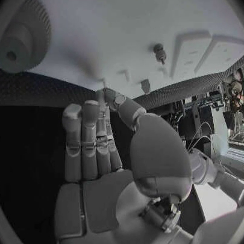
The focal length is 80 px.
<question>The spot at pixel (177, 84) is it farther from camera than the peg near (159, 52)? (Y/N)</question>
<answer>Y</answer>
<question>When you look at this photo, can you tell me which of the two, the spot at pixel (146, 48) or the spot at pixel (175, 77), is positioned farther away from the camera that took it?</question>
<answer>spot at pixel (175, 77)</answer>
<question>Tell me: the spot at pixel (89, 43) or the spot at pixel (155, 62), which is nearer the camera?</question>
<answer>spot at pixel (89, 43)</answer>
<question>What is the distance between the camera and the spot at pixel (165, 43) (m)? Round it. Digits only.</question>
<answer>0.08</answer>
